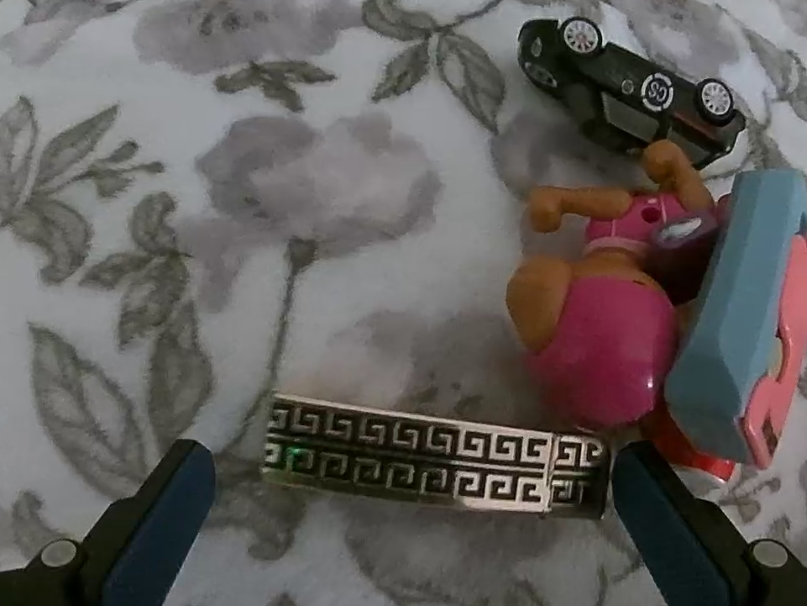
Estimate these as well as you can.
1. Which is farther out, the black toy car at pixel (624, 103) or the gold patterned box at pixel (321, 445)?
black toy car
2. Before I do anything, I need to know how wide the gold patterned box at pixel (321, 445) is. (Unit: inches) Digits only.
0.7
